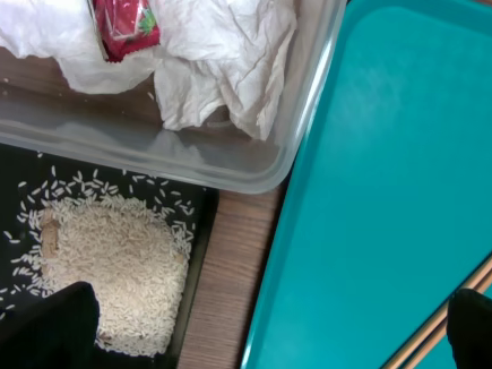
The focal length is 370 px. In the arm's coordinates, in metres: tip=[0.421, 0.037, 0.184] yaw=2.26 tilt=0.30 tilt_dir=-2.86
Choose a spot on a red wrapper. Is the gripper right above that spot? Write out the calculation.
Red wrapper: at (129, 32)
Where the gripper would land: (243, 173)
Gap right in the picture ≈ -0.068 m
Gap up in the picture ≈ 0.094 m
Picture right, in the arm's axes = (cos(yaw), sin(yaw)) = (cos(2.26), sin(2.26)) = (-0.636, 0.772)
Picture up, in the arm's axes = (-sin(yaw), cos(yaw)) = (-0.772, -0.636)
Move = gap right × picture right + gap up × picture up = -0.068 × (-0.636, 0.772) + 0.094 × (-0.772, -0.636) = (-0.029, -0.112) m
Goal = tip + move = (0.421, 0.037) + (-0.029, -0.112) = (0.392, -0.075) m
Length of the move = √((-0.029)² + (-0.112)²) = 0.116 m
Lined up (within 0.02 m)? 0.116 ≥ 0.02, so no
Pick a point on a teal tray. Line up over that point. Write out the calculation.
Teal tray: at (475, 111)
Where the gripper would land: (243, 173)
Gap right in the picture ≈ 0.183 m
Gap up in the picture ≈ 0.047 m
Picture right, in the arm's axes = (cos(yaw), sin(yaw)) = (cos(2.26), sin(2.26)) = (-0.636, 0.772)
Picture up, in the arm's axes = (-sin(yaw), cos(yaw)) = (-0.772, -0.636)
Move = gap right × picture right + gap up × picture up = 0.183 × (-0.636, 0.772) + 0.047 × (-0.772, -0.636) = (-0.153, 0.111) m
Goal = tip + move = (0.421, 0.037) + (-0.153, 0.111) = (0.268, 0.148) m
Length of the move = √((-0.153)² + 0.111²) = 0.189 m
Already lined up (within 0.02 m)? 0.189 ≥ 0.02, so no
